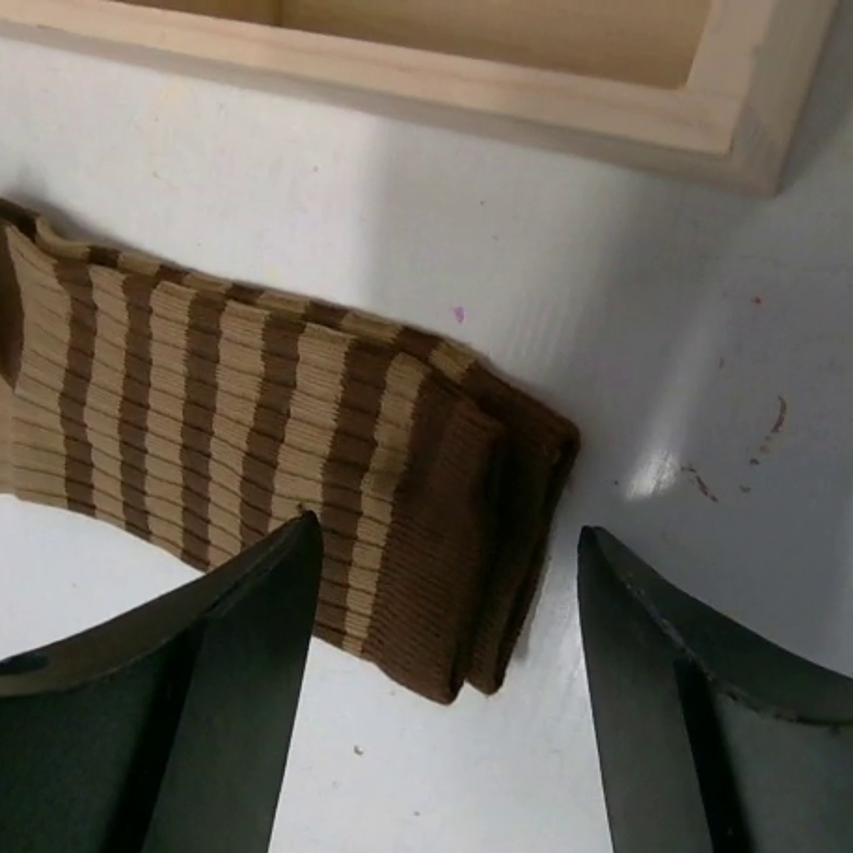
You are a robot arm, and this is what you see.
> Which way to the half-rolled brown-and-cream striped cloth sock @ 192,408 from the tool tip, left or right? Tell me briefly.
I'm going with left.
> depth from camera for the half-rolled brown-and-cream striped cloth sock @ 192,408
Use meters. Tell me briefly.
The half-rolled brown-and-cream striped cloth sock @ 192,408 sits about 0.189 metres away.
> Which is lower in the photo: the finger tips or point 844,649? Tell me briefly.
In the photo, point 844,649 appears lower than the finger tips.
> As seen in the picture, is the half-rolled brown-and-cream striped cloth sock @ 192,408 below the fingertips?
No.
